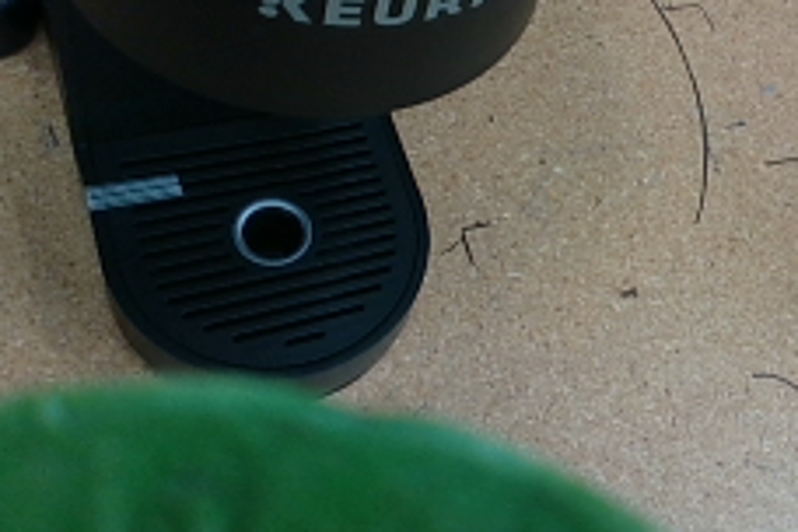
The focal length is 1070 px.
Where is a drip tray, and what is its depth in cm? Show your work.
Pixel: (264, 243)
Opposite edges: (109, 285), (423, 232)
Apparent size = √((423 - 109)² + (285 - 232)²) = 318 px
True size ≈ 11.4 cm
Depth = focal length × true size / apparent size = 1070 × 11.4 / 318 = 38.4 cm
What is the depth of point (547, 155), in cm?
49.4
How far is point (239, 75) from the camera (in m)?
0.227
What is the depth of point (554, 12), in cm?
53.8
